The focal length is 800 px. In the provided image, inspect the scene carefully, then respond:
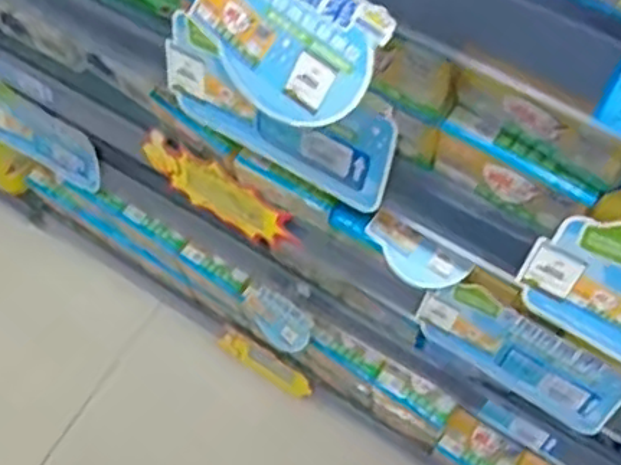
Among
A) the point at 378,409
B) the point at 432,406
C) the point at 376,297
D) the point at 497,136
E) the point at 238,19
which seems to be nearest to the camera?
the point at 238,19

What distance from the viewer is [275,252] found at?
97.3 centimetres

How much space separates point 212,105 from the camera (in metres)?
0.642

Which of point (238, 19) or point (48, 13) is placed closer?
point (238, 19)

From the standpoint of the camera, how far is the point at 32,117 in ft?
3.669

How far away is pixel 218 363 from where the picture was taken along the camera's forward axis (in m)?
1.489

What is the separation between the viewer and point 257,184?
78.5 centimetres

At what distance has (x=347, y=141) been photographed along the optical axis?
0.581 meters

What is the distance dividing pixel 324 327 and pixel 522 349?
0.397 metres

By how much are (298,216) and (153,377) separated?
0.783 metres

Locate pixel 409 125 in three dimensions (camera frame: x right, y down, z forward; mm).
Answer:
(67, -71, 537)

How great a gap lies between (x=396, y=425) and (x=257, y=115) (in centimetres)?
65.2

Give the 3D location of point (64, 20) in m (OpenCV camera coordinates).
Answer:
(-0.245, -0.211, 0.802)

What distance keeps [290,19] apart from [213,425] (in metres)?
1.213

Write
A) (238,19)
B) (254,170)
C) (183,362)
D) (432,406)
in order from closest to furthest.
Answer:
(238,19) → (254,170) → (432,406) → (183,362)

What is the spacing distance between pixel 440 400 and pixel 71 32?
0.624m

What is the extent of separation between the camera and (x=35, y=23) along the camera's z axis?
0.860 m

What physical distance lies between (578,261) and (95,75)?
600mm

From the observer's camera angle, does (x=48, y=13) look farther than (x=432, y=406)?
No

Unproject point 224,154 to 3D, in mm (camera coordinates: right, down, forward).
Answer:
(-84, -75, 780)

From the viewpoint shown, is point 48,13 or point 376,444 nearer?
point 48,13

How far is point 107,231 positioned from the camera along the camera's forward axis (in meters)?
1.297

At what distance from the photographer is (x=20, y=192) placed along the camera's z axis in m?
1.373
